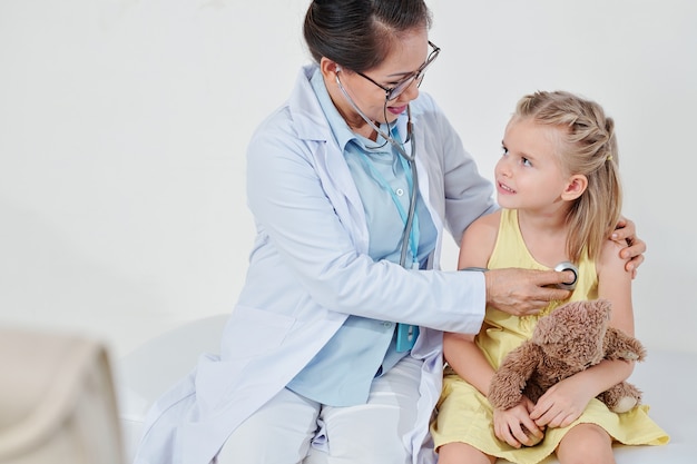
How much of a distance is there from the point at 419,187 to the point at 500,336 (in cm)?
34

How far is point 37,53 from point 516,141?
2.80m

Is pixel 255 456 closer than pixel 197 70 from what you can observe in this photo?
Yes

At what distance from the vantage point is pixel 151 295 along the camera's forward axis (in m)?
3.31

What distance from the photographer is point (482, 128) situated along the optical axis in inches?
136

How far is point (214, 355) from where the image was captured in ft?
6.95

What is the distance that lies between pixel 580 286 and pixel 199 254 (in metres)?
1.76

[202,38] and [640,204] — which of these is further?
[202,38]

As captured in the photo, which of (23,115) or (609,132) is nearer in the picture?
(609,132)

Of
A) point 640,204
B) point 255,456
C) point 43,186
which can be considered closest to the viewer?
point 255,456

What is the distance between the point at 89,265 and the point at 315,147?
178 centimetres

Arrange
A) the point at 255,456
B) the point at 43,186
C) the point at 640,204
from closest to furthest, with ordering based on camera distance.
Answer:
the point at 255,456, the point at 640,204, the point at 43,186

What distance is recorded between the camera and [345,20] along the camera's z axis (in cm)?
188

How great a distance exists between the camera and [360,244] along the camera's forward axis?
196cm

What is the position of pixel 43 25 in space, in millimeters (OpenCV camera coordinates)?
(-1257, -855, 4184)

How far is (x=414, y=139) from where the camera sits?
2.09 m

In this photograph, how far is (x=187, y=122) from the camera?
3.79 metres

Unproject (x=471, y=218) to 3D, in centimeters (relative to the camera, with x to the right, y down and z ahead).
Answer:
(28, -3, 231)

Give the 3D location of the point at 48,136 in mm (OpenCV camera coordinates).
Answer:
(-1164, -372, 3932)

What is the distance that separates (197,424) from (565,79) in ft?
6.36

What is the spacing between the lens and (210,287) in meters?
3.34

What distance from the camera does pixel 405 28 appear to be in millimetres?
1898

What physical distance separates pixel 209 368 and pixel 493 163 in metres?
1.65
